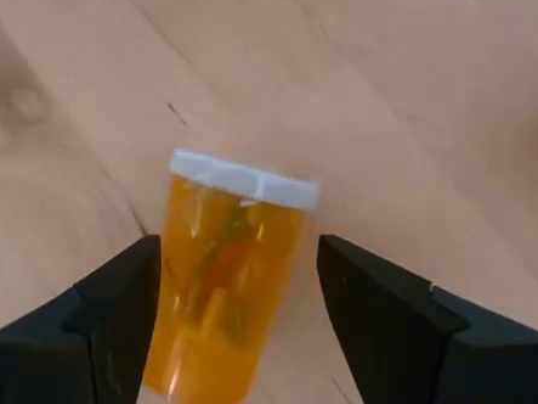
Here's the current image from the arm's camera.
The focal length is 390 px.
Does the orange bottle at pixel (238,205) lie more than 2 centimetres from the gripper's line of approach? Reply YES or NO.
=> NO
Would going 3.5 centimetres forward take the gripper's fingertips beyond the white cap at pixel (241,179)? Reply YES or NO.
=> YES
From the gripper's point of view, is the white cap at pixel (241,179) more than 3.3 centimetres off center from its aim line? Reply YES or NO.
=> NO
